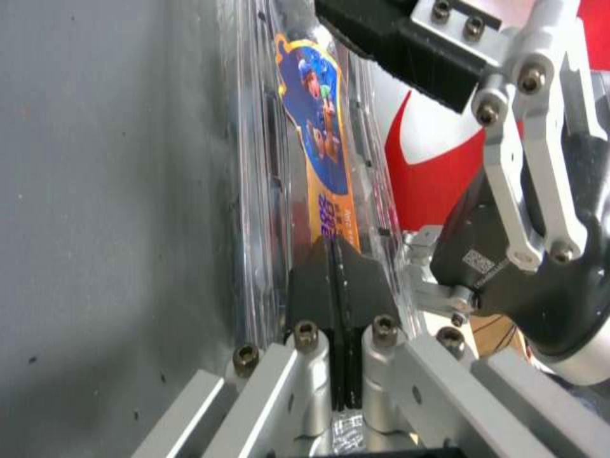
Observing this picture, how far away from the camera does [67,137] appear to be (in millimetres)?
96

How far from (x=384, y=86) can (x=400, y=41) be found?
21.9 centimetres

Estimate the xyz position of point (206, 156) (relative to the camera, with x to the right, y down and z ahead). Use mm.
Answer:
(-43, -27, 140)

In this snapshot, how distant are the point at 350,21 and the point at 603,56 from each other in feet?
0.666

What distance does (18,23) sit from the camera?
0.305 ft

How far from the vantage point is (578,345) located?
0.388 feet

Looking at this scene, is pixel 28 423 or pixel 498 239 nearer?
pixel 28 423

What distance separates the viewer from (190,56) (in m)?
0.147

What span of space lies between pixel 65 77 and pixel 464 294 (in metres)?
0.175

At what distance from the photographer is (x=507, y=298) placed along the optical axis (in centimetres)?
13.7

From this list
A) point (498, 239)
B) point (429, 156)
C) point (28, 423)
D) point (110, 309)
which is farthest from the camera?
point (429, 156)

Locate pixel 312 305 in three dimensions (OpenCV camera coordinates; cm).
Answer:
(0.3, 1.7, 10.4)

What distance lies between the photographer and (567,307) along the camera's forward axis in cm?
11.6

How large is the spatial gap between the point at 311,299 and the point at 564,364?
0.357 ft

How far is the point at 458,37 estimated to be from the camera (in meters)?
0.092

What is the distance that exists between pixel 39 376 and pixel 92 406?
14 millimetres

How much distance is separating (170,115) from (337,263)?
84 mm

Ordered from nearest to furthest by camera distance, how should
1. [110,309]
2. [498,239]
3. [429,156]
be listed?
[110,309] → [498,239] → [429,156]

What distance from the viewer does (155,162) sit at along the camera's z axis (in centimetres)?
12.0

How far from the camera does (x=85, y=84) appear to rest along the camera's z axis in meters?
0.104

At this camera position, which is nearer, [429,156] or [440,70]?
[440,70]

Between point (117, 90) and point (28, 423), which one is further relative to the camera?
point (117, 90)

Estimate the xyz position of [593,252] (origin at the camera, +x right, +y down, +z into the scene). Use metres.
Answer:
(0.095, 0.003, 0.101)
